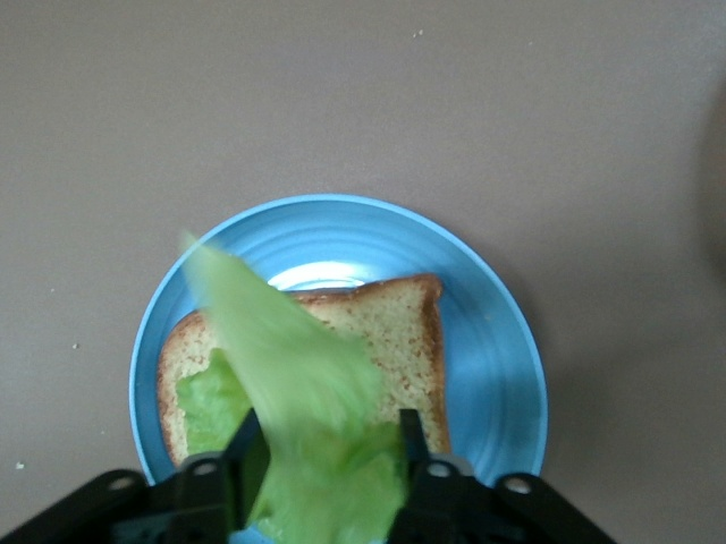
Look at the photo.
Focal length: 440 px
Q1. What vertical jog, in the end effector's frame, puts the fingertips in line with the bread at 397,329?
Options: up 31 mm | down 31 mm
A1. up 31 mm

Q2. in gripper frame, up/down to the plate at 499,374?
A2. Up 7 mm

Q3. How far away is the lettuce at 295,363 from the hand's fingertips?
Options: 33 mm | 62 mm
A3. 33 mm

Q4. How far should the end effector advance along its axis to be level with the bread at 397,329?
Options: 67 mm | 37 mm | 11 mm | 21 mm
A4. 37 mm

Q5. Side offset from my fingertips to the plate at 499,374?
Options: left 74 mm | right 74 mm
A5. right 74 mm

